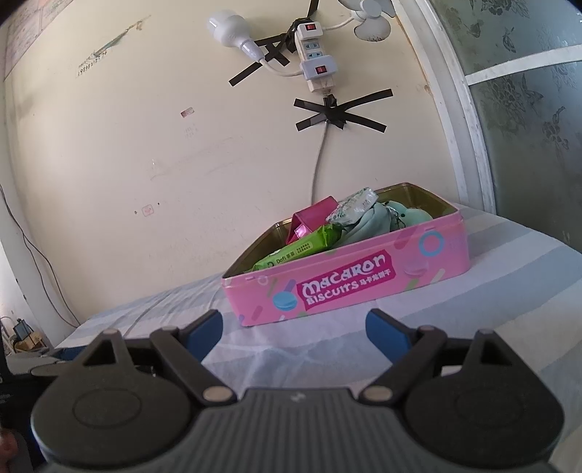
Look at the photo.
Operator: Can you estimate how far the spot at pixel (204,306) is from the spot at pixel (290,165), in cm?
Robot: Roughly 33.2 cm
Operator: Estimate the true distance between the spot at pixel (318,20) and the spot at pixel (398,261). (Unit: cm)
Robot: Roughly 56.4 cm
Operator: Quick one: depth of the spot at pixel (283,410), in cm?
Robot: Roughly 5.1 cm
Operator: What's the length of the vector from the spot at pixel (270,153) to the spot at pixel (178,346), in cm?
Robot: Roughly 52.1 cm
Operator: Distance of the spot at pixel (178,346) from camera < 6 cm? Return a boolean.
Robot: False
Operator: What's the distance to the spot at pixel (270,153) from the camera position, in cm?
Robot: Roughly 53.9 cm
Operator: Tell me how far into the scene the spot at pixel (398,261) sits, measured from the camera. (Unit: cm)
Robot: Roughly 25.4 cm
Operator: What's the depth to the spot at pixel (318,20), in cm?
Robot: Roughly 43.8 cm
